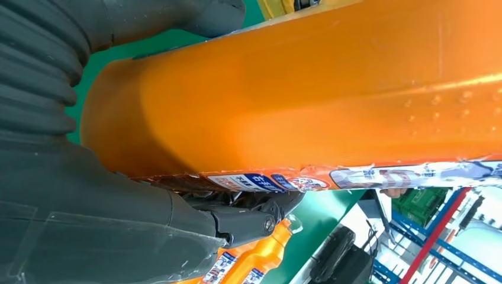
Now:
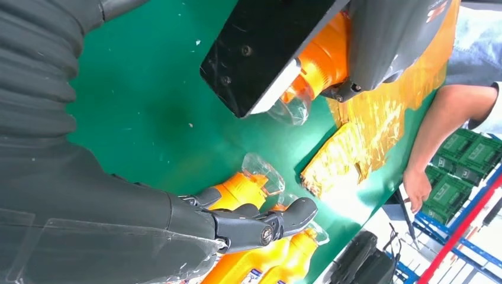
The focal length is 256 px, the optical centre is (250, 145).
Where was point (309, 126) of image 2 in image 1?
hidden
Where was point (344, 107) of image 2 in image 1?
hidden
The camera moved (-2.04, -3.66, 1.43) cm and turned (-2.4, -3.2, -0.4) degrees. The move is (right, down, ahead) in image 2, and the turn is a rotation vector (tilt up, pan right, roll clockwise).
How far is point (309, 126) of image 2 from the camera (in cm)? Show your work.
Match in image 1: hidden, so can't triangulate
Depth ≈ 38.6 cm
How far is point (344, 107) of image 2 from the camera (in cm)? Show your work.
Match in image 1: hidden, so can't triangulate
Depth ≈ 40.9 cm
